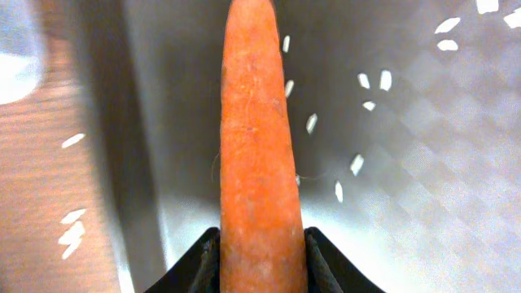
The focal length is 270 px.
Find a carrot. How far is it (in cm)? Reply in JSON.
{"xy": [263, 247], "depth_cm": 7.1}
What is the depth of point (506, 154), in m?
0.109
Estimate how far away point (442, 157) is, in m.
0.108
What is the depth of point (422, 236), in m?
0.116
